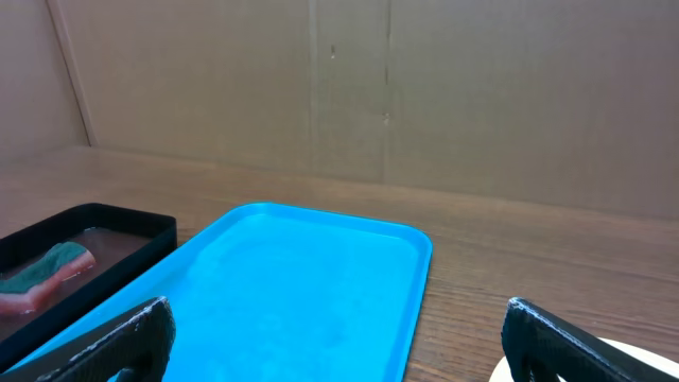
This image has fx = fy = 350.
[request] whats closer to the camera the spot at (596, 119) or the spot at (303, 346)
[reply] The spot at (303, 346).
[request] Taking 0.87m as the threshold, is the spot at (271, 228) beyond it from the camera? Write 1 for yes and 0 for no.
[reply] 0
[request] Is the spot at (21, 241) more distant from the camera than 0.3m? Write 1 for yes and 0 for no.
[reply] 1
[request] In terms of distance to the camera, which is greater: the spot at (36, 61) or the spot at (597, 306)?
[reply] The spot at (36, 61).
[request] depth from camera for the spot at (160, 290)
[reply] 0.381m.
